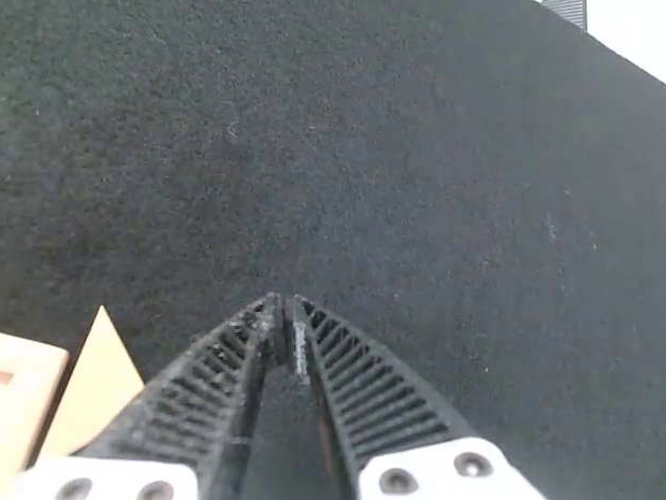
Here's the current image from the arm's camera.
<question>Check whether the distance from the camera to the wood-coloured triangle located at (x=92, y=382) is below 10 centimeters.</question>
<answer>no</answer>
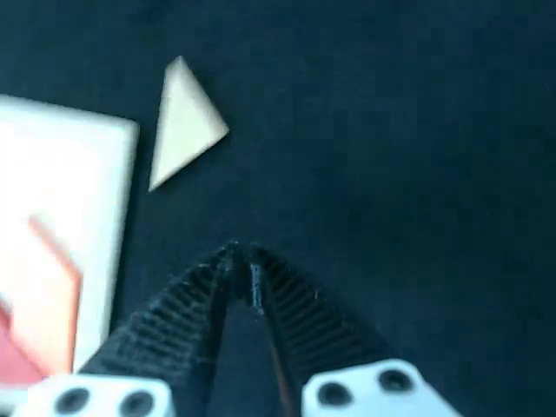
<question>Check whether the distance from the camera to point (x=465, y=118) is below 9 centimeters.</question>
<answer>no</answer>
